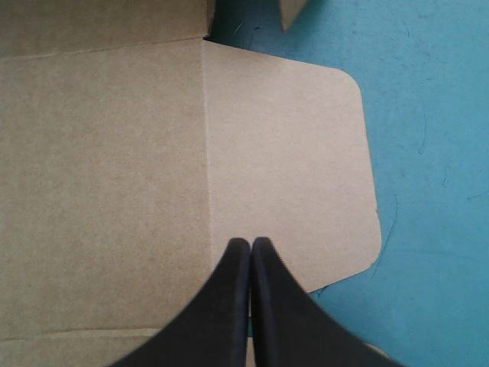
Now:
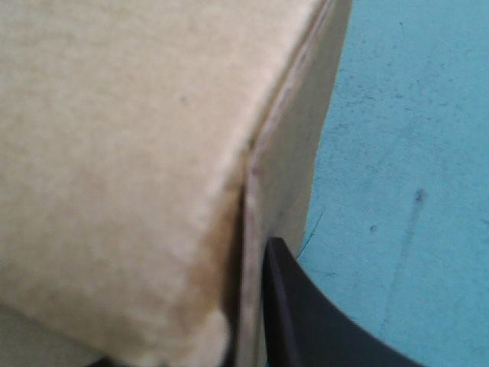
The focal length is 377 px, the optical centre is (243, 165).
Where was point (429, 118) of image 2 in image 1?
out of view
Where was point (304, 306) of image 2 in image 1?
on the gripper
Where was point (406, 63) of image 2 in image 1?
out of view
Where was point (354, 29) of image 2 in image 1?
out of view
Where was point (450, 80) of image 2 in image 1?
out of view
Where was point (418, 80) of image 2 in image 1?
out of view
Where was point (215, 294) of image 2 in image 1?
on the gripper
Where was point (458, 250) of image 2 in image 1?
out of view
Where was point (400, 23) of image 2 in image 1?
out of view
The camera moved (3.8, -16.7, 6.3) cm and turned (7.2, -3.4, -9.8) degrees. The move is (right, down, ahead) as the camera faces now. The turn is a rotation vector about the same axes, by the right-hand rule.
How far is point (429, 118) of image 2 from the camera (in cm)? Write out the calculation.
Match in image 1: out of view, so can't triangulate
Depth by eye ≈ 26.7 cm
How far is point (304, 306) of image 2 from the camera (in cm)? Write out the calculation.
Match in image 1: it moves with the camera, so can't triangulate
Depth by eye ≈ 8.0 cm
